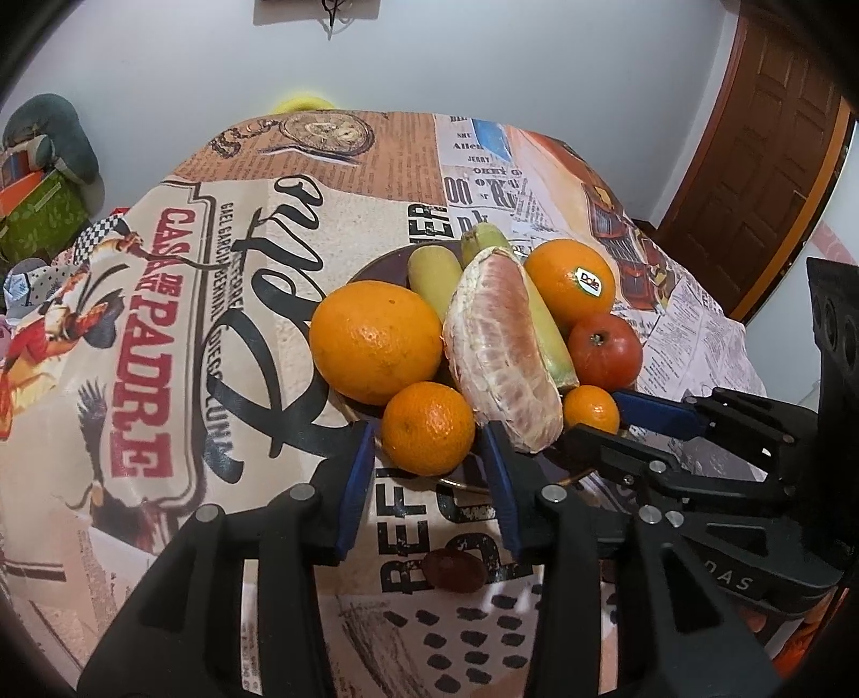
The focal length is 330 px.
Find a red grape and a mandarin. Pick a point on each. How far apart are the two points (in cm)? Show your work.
Red grape: at (451, 571), depth ≈ 11.4 cm
Mandarin: at (428, 427), depth ≈ 11.8 cm
Gap across the image ≈ 6.5 cm
Depth gap = 11.8 - 11.4 = 0.4 cm
Total distance = √(gap across the image² + depth gap²) = √(6.5² + 0.4²) = 6.5 cm
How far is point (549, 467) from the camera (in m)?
0.144
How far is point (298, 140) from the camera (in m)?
0.312
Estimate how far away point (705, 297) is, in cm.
30.9
